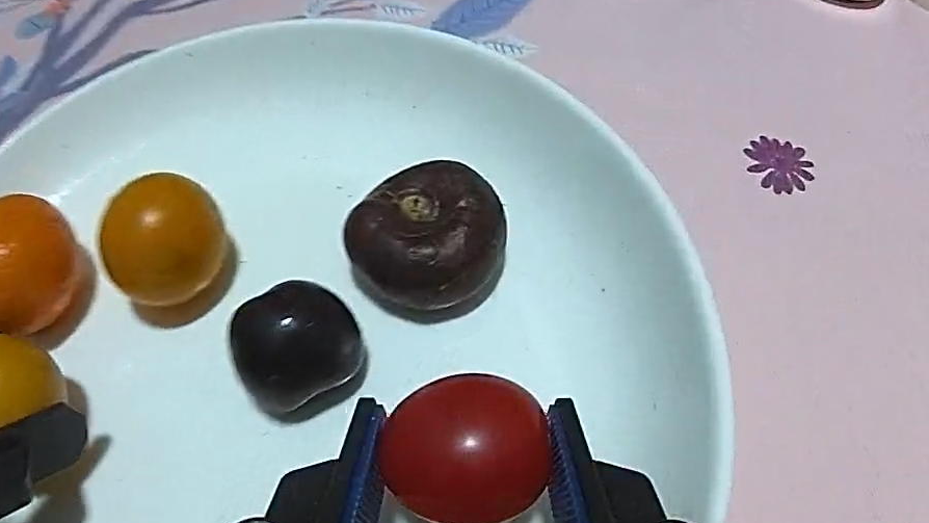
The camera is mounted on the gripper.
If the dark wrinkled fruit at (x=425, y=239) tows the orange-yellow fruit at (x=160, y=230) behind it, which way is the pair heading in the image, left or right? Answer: right
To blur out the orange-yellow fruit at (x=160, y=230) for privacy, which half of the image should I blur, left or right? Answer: left
